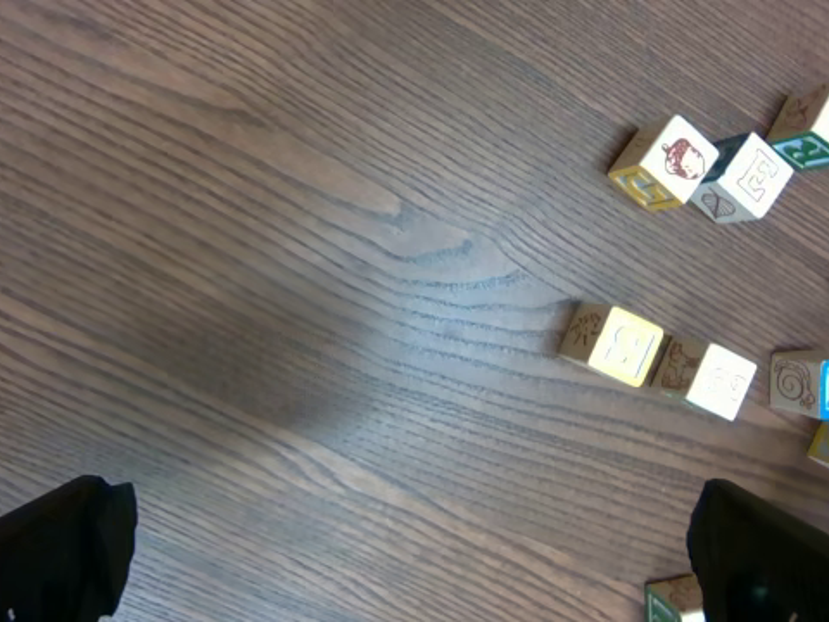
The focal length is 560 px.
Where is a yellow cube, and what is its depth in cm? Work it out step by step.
Location: (613, 342)
Endpoints: (570, 323), (653, 358)
Apparent size = sqrt((653 - 570)^2 + (358 - 323)^2) = 90 px
Real size: about 4.1 cm
Distance = focal length * real size / apparent size = 560 * 4.1 / 90 = 25.5 cm
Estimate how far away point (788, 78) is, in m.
0.30
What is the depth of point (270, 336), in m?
0.26
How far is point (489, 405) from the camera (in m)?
0.29
